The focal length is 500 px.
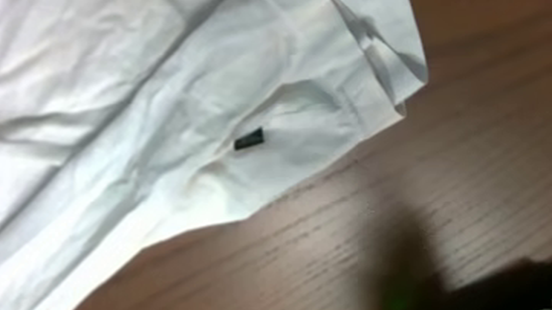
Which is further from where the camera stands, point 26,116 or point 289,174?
point 26,116

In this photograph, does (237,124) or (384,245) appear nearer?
(237,124)

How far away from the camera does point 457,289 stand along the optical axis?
1.003 ft

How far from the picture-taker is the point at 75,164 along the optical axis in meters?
0.29

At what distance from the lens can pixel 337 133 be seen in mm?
253

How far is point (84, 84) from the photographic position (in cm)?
28.1

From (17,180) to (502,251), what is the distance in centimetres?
28.9

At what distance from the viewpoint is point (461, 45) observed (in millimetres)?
253

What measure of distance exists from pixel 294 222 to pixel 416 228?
2.94 inches

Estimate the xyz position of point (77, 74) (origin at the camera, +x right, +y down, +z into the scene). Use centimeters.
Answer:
(-10.2, -4.2, 28.0)

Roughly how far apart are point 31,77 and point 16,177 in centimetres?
6.1

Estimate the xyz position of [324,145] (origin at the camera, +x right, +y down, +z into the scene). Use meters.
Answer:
(0.026, -0.005, 0.256)

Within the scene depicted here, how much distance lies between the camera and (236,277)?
31.8 centimetres

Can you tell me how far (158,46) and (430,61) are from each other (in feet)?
0.46

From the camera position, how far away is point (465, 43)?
0.827ft

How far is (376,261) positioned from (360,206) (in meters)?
0.04

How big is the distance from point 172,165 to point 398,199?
129 millimetres

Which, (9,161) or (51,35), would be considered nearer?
(51,35)

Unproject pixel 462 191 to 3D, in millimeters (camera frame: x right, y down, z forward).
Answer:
(111, 22, 281)

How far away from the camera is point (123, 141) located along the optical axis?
0.28m

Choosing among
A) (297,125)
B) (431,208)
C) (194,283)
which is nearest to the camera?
(297,125)

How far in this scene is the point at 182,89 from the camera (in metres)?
0.26

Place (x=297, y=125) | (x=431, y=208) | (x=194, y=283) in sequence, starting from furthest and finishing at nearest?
1. (x=194, y=283)
2. (x=431, y=208)
3. (x=297, y=125)
